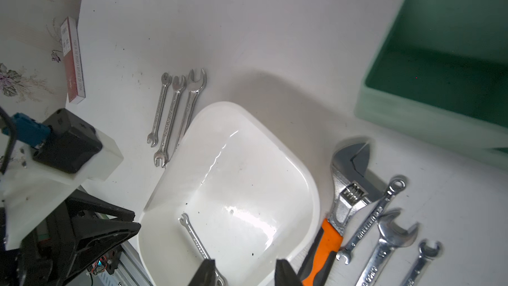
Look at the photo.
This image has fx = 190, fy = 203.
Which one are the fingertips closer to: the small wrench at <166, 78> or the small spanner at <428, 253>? small spanner
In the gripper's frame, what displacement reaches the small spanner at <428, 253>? 16.8 cm right; 5.4 cm down; 5.5 cm forward
